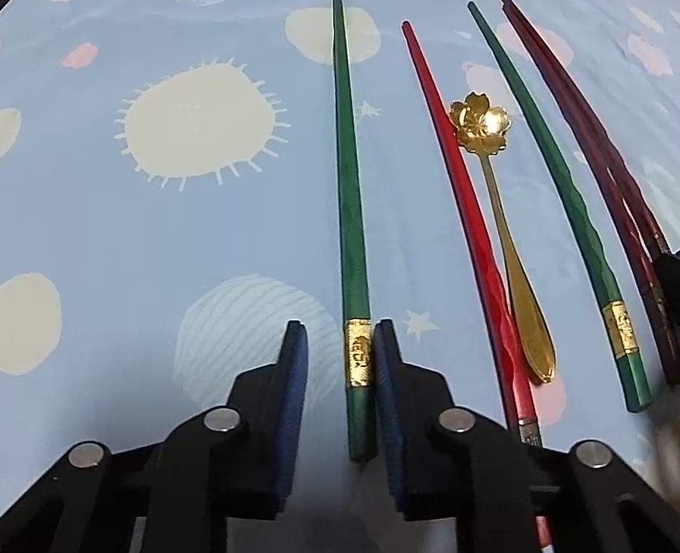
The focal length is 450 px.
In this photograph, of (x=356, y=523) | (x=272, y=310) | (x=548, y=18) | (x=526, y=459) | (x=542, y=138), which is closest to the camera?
(x=526, y=459)

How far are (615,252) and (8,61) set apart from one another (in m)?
0.306

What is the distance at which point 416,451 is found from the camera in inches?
3.07

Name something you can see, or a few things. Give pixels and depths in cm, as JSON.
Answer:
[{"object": "blue spotted cloth", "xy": [59, 195], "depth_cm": 14.2}, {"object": "red chopstick", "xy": [455, 180], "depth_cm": 16.1}, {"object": "gold flower spoon", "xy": [492, 180], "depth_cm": 16.5}]

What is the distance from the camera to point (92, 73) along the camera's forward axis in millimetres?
172

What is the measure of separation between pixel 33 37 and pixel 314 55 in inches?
6.44

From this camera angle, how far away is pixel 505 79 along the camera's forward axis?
0.649 ft

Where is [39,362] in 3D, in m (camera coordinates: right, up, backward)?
(-0.092, -0.029, -0.115)

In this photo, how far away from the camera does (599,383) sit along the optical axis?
0.422ft

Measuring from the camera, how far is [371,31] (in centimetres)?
20.3

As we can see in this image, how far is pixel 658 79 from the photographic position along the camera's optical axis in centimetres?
22.2

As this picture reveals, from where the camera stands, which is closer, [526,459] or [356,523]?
[526,459]

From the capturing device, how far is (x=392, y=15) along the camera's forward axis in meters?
0.214

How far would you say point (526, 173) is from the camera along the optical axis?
0.553ft

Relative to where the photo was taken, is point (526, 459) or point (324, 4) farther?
point (324, 4)

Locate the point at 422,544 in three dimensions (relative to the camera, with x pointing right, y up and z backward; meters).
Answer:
(0.022, -0.072, -0.104)

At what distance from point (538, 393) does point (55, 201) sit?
176mm

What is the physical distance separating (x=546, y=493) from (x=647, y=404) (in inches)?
3.44
